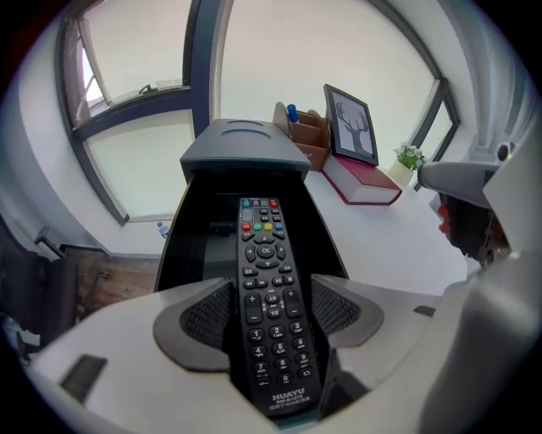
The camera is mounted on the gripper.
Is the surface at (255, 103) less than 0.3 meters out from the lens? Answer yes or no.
no
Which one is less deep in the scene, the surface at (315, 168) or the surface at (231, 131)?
surface at (231, 131)
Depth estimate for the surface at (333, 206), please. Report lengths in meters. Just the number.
0.211
